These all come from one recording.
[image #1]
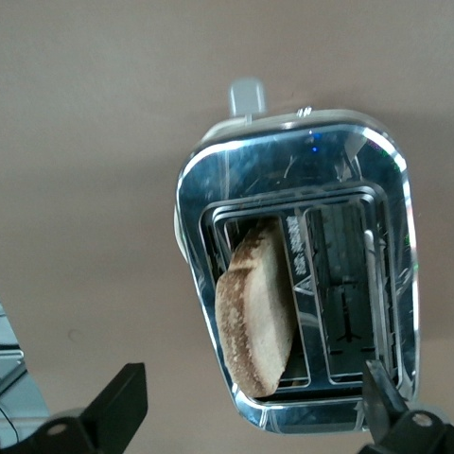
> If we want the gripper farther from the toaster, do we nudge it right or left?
Left.
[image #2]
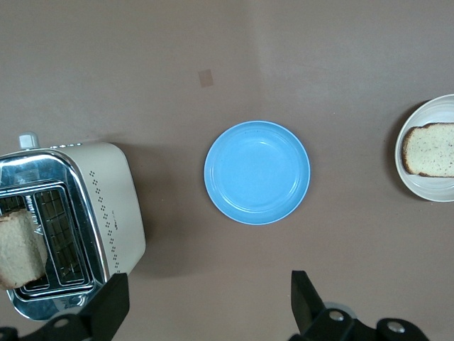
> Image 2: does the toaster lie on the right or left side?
Left.
